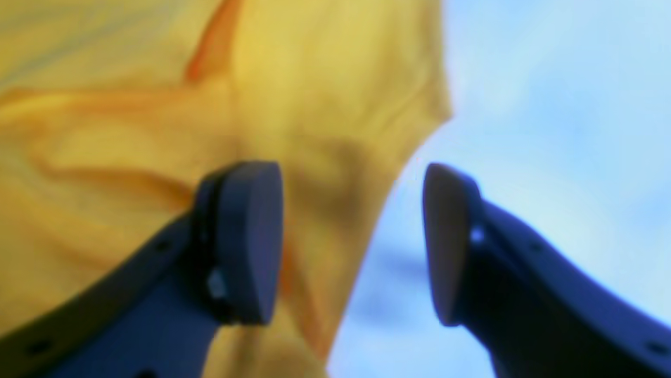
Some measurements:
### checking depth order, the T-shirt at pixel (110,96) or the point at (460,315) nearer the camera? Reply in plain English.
Of the T-shirt at pixel (110,96) and the point at (460,315), the one in front from the camera's view is the point at (460,315).

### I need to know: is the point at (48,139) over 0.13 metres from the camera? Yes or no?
yes

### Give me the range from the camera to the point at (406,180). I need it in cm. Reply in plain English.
The point at (406,180) lies at roughly 16.9 centimetres from the camera.

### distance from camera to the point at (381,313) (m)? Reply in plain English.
The point at (381,313) has a depth from the camera of 0.173 metres.

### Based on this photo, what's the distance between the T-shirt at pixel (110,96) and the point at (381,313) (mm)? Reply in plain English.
Straight-line distance, the T-shirt at pixel (110,96) to the point at (381,313): 168 millimetres.

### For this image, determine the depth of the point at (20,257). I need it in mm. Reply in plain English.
The estimated depth of the point at (20,257) from the camera is 209 millimetres.

